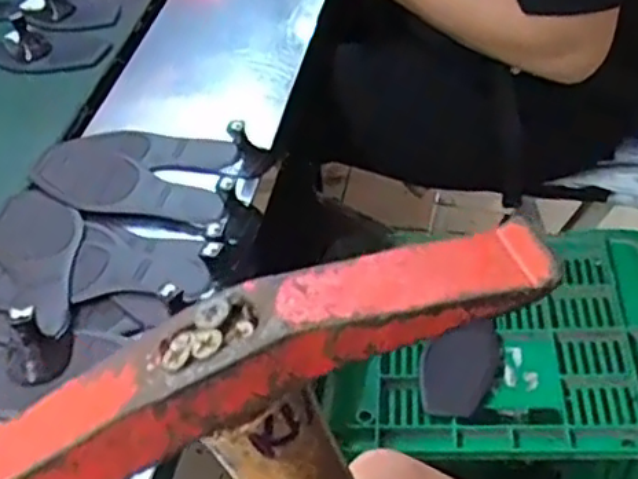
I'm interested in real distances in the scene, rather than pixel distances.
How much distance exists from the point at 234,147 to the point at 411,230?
1024mm

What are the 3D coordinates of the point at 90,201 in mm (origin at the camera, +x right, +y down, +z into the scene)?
(-204, -34, 726)

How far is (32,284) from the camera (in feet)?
2.104

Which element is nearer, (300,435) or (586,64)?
(300,435)

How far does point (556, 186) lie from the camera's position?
3.246 ft

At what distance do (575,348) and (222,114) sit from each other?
0.467m

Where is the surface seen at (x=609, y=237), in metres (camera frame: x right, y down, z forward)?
(0.348, -0.002, 0.945)

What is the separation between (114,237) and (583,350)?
49.2cm

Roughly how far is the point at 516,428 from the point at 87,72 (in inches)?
23.93

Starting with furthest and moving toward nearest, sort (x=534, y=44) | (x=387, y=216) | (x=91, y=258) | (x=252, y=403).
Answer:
(x=387, y=216) > (x=534, y=44) > (x=91, y=258) > (x=252, y=403)

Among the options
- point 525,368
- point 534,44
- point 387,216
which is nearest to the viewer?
point 534,44

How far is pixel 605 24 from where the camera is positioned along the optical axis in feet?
2.344

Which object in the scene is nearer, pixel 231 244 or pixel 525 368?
pixel 231 244

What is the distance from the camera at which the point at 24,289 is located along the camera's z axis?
0.639 m

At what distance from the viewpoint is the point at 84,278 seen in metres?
0.658

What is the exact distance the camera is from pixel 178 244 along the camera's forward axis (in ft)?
2.224

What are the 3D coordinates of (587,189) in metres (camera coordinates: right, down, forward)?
(0.330, -0.062, 0.973)

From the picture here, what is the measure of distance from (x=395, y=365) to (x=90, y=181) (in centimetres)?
35.4

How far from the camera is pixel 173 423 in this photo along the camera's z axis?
0.544 ft

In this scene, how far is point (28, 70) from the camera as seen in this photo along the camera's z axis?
948 mm

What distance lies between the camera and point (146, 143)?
0.783m

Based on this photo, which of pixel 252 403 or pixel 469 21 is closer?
pixel 252 403

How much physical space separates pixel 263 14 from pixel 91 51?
0.719 ft
